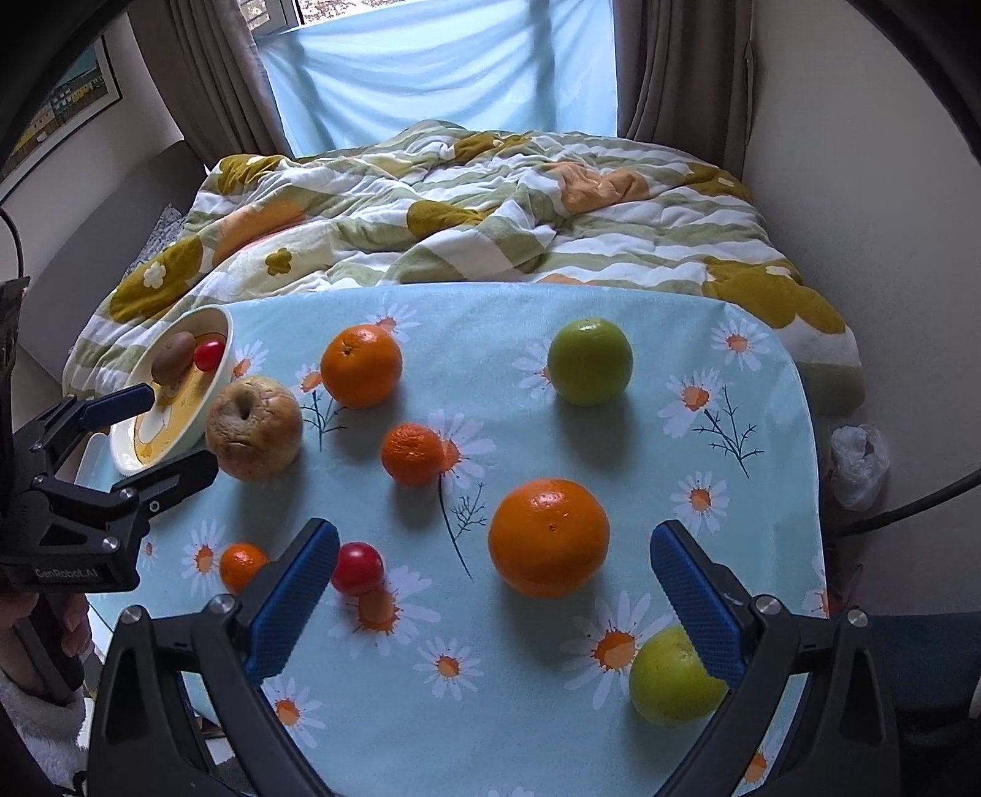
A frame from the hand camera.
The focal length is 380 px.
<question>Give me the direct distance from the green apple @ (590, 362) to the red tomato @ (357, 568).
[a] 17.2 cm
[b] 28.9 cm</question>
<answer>[a] 17.2 cm</answer>
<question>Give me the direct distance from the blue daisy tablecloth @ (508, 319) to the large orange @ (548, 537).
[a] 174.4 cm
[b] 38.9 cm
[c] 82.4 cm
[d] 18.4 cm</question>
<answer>[d] 18.4 cm</answer>
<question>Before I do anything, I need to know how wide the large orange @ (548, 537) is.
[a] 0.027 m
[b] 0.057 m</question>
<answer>[b] 0.057 m</answer>
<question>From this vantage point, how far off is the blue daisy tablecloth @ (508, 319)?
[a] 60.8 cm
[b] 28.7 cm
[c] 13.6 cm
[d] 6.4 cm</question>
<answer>[b] 28.7 cm</answer>
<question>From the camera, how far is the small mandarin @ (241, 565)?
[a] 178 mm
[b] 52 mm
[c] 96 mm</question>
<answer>[a] 178 mm</answer>
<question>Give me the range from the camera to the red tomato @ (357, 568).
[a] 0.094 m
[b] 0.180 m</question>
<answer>[b] 0.180 m</answer>
